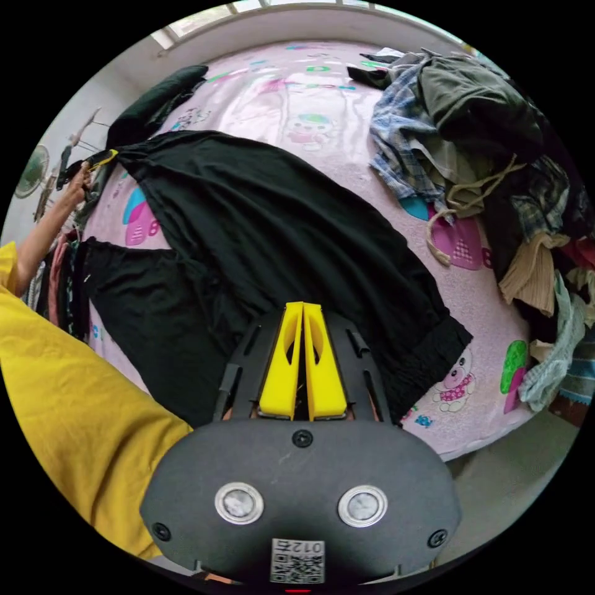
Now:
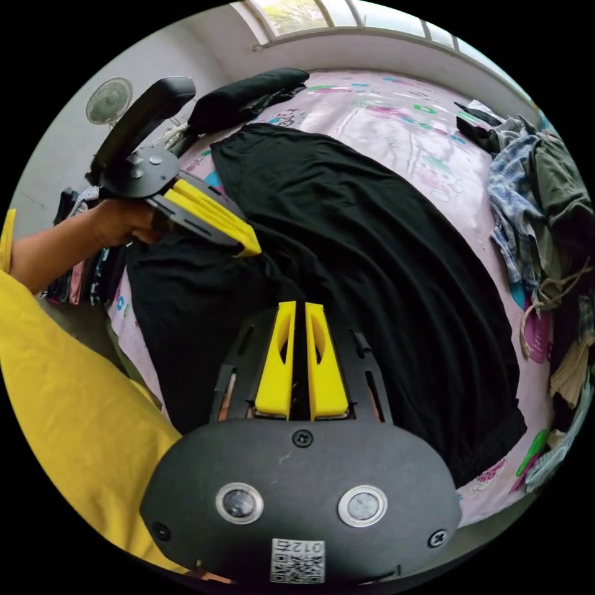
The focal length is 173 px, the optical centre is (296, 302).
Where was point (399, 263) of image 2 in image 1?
[267, 218]
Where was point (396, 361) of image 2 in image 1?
[279, 292]
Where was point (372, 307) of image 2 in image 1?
[251, 258]
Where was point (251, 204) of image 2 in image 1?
[163, 211]
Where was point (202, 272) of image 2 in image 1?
[143, 277]
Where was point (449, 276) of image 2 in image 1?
[313, 212]
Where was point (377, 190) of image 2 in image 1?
[248, 165]
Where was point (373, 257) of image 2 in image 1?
[247, 220]
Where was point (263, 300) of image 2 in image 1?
[182, 280]
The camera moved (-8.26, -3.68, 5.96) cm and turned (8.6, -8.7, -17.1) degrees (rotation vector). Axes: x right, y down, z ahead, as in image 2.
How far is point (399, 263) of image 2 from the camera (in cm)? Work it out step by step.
Same point in image 1: (267, 218)
Lens distortion: too large to triangulate
Estimated depth ≈ 15.7 cm
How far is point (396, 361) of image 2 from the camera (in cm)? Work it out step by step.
Same point in image 1: (279, 292)
Lens distortion: too large to triangulate
Estimated depth ≈ 14.0 cm
